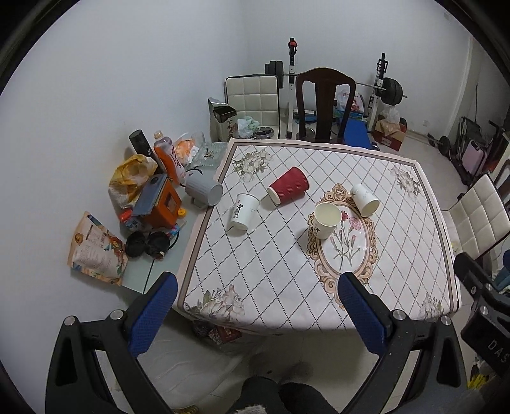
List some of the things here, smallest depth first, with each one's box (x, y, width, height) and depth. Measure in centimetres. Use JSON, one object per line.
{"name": "white paper cup", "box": [312, 202, 30, 38], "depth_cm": 46.3}
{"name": "orange wooden box", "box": [132, 174, 49, 55], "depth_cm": 49.3}
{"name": "yellow plastic bag", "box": [108, 154, 49, 54], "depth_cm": 49.3}
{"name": "white paper cup", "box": [350, 184, 30, 33], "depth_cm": 49.4}
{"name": "black cylindrical bottle", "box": [129, 129, 37, 45], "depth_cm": 51.1}
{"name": "white paper cup", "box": [230, 193, 30, 38], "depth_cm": 52.7}
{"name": "orange plastic bottle", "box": [154, 131, 32, 54], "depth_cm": 55.0}
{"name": "red paper cup", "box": [267, 167, 42, 38], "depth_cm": 55.0}
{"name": "gray mug", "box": [186, 170, 37, 38], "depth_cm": 55.9}
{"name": "glass ashtray", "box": [191, 142, 37, 25], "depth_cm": 72.4}
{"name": "dark wooden chair", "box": [296, 68, 60, 76], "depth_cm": 97.6}
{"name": "white cushioned chair", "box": [225, 75, 56, 64], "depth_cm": 124.4}
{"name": "black barbell", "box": [264, 61, 144, 45], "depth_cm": 134.8}

